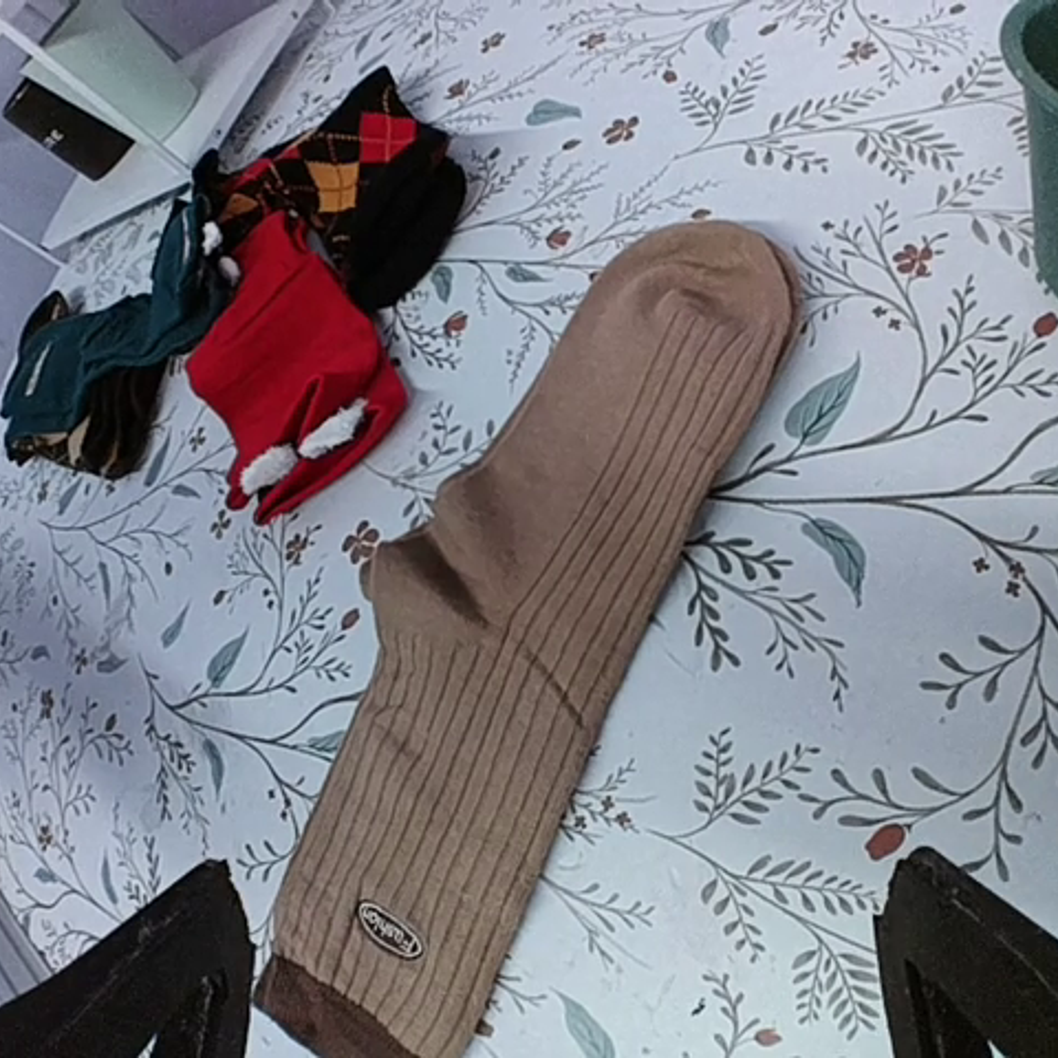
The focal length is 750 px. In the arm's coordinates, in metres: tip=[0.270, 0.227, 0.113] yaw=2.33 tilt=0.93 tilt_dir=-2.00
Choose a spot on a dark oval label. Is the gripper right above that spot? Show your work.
Dark oval label: at (384, 926)
Spot straight below the gripper: (747, 861)
Offset right in the image ≈ -0.114 m
Offset up in the image ≈ -0.021 m
Image right, in the arm's axes = (cos(yaw), sin(yaw)) = (cos(2.33), sin(2.33)) = (-0.688, 0.725)
Image up, in the arm's axes = (-sin(yaw), cos(yaw)) = (-0.725, -0.688)
Move = offset right × image right + offset up × image up = -0.114 × (-0.688, 0.725) + (-0.021) × (-0.725, -0.688) = (0.094, -0.068) m
Goal = tip + move = (0.270, 0.227) + (0.094, -0.068) = (0.364, 0.159) m
Distance to move = √(0.094² + (-0.068)²) = 0.116 m
Lined up (within 0.02 m)? 0.116 ≥ 0.02, so no
